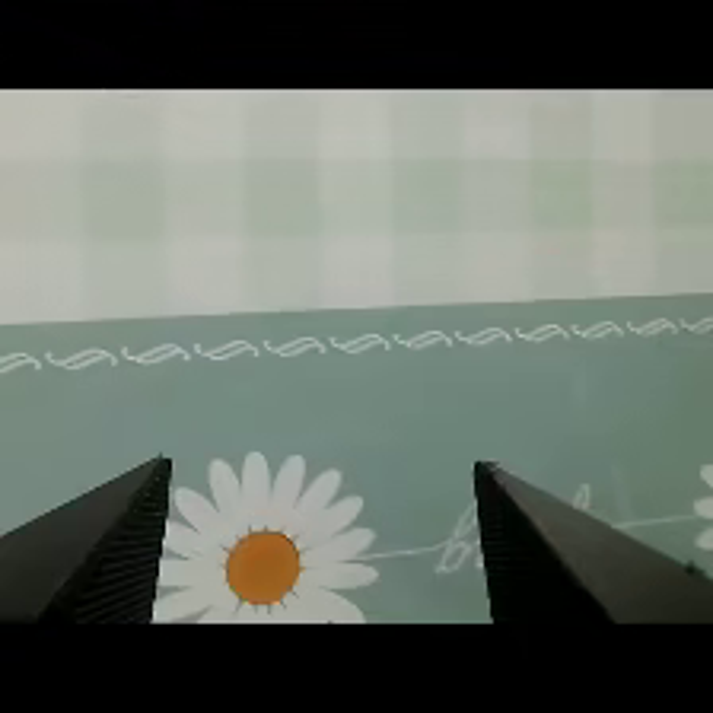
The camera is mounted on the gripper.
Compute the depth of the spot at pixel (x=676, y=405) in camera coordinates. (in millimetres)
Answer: 444mm
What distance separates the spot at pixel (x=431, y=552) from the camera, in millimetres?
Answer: 408mm
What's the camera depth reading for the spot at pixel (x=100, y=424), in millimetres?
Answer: 369mm
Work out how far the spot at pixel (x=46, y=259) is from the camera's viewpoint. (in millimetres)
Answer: 362mm
